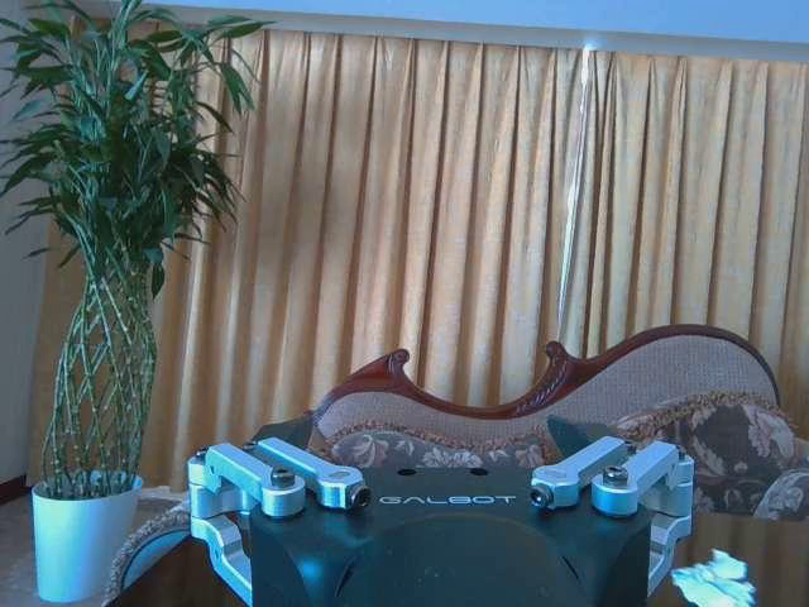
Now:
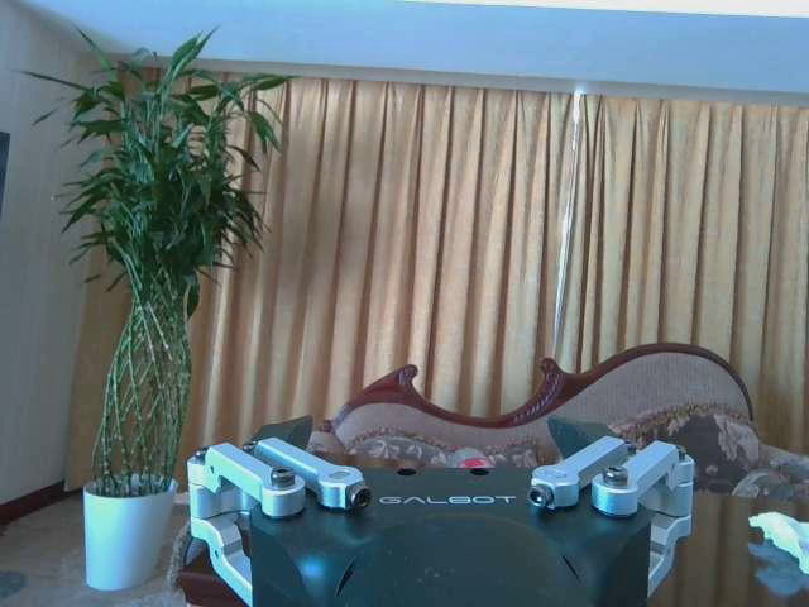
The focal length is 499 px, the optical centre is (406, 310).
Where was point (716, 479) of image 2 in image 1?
[746, 479]
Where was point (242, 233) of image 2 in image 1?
[213, 203]
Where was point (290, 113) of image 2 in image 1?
[268, 71]
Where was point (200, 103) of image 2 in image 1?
[163, 53]
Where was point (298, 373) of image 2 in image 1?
[280, 358]
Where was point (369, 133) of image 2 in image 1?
[357, 94]
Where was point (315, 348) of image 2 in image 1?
[298, 331]
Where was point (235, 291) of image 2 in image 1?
[210, 269]
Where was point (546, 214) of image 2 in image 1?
[551, 184]
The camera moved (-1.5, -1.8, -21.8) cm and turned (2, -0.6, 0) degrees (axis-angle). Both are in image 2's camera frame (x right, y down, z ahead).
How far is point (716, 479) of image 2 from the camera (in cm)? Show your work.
Match in image 1: (746, 479)
Lens distortion: small
Corrected for the turn = (746, 479) rotated by (-2, 0.6, 0) degrees = (758, 500)
Shift in x = 758 − 716 = 42 px
Pixels from centre = 758 − 406 = 352 px
Depth = (focal length × move right − pixels from centre × move ahead) ÷ shift = (499 × (-1.5) − 352 × (-21.8)) ÷ 42 = (-748.5 − (-7673.6)) ÷ 42 = 6925.1 ÷ 42 = 164.9 cm
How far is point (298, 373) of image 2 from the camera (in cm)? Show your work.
Match in image 1: (280, 358)
Lens distortion: small
Corrected for the turn = (280, 358) rotated by (-2, 0.6, 0) degrees = (285, 375)
Shift in x = 285 − 298 = -13 px
Pixels from centre = 285 − 406 = -121 px
Depth = (focal length × move right − pixels from centre × move ahead) ÷ shift = (499 × (-1.5) − (-121) × (-21.8)) ÷ (-13) = (-748.5 − 2637.8) ÷ (-13) = -3386.3 ÷ (-13) = 260.5 cm
